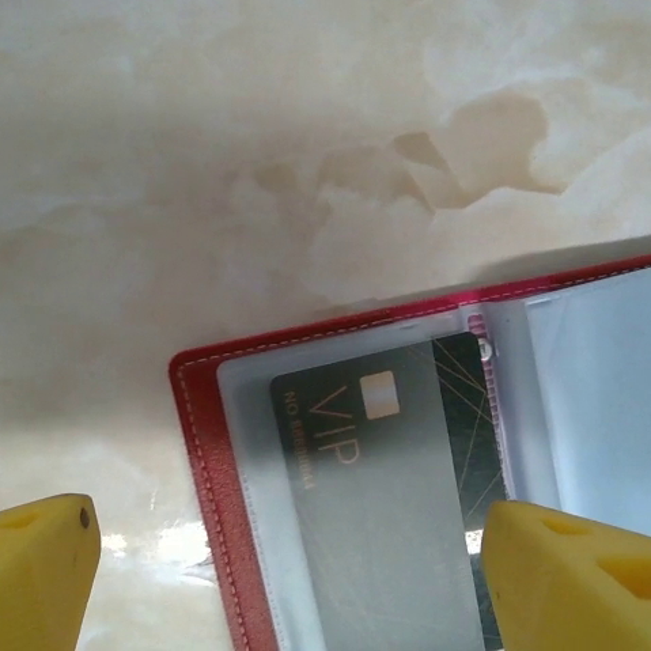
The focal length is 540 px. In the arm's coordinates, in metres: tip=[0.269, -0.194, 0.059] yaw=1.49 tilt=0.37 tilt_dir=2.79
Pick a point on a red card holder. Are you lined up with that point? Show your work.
Red card holder: pixel (192, 368)
Going straight down, the gripper lands at: (272, 441)
Offset right in the image ≈ -0.021 m
Offset up in the image ≈ 0.019 m
Image right, in the arm's axes = (cos(yaw), sin(yaw)) = (cos(1.49), sin(1.49)) = (0.081, 0.997)
Image up, in the arm's axes = (-sin(yaw), cos(yaw)) = (-0.997, 0.081)
Move = offset right × image right + offset up × image up = -0.021 × (0.081, 0.997) + 0.019 × (-0.997, 0.081) = (-0.021, -0.019) m
Goal = tip + move = (0.269, -0.194) + (-0.021, -0.019) = (0.248, -0.213) m
Distance to move = √((-0.021)² + (-0.019)²) = 0.028 m
Lined up (within 0.02 m)? 0.028 ≥ 0.02, so no
